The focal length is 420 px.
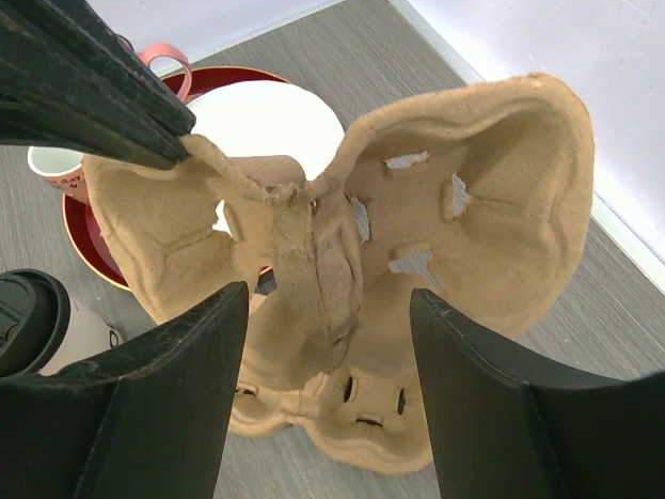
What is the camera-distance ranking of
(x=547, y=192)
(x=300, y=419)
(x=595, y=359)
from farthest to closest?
(x=595, y=359)
(x=300, y=419)
(x=547, y=192)

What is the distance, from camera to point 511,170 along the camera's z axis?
158 mm

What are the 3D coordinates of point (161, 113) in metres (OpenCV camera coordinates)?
(-0.045, -0.035, 0.109)

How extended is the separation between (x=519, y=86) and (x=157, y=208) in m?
0.141

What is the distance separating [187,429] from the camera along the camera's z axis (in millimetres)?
90

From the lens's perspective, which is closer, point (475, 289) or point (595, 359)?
point (475, 289)

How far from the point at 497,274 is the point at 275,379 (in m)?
0.097

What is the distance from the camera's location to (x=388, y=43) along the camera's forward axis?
0.557 m

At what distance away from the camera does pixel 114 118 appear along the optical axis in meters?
0.096

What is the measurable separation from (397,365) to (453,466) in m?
0.057

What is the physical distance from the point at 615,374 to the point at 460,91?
1.171 feet

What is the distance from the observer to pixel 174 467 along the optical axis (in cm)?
8.3

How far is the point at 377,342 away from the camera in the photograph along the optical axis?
151 mm

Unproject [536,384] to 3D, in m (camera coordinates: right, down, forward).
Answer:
(0.031, 0.021, 0.063)

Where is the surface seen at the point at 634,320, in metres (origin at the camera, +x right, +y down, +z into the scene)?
(0.280, 0.065, 0.381)

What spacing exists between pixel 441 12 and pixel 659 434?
2.046 feet

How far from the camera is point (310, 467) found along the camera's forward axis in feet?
1.144

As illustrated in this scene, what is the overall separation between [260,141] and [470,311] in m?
0.367

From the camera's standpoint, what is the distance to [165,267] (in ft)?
0.605

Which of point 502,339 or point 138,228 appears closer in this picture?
point 502,339

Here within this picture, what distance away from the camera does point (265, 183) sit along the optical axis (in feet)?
0.452

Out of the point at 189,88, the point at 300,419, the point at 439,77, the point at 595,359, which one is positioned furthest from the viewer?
the point at 439,77

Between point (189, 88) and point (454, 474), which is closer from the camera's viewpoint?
point (454, 474)
